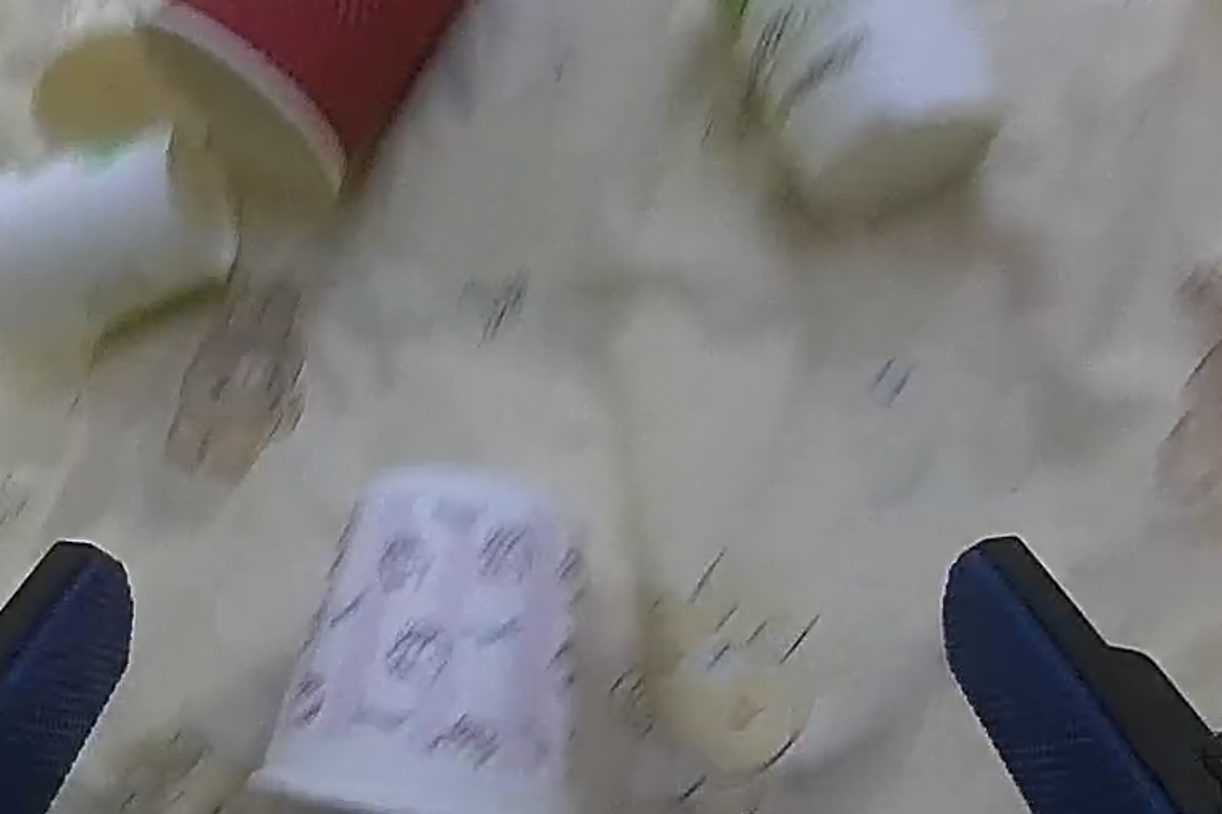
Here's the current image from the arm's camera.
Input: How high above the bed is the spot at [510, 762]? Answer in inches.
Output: 1.9 inches
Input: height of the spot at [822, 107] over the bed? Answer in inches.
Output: 1.5 inches
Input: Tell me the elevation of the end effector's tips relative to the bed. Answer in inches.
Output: 4.1 inches
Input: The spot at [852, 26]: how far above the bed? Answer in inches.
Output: 1.9 inches
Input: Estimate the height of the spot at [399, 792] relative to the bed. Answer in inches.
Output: 2.5 inches
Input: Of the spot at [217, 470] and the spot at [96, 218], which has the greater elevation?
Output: The spot at [96, 218]
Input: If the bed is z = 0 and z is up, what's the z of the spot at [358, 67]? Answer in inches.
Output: 1.5 inches
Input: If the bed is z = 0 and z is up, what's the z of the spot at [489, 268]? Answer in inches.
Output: 0.0 inches
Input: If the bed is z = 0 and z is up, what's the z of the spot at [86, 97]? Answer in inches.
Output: 2.2 inches
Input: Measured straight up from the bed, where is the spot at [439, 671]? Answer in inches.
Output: 2.2 inches
